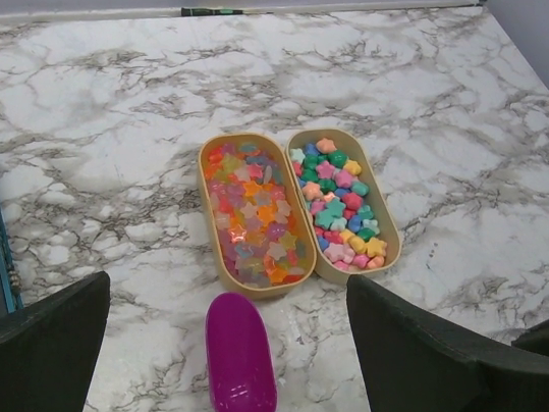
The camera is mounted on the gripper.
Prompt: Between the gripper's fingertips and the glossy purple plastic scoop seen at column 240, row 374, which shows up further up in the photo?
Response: the gripper's fingertips

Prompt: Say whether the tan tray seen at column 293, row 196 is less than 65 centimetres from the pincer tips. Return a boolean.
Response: true

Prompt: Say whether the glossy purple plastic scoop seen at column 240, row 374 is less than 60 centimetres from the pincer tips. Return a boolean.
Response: true

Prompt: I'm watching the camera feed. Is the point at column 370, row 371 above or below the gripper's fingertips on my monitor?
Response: below

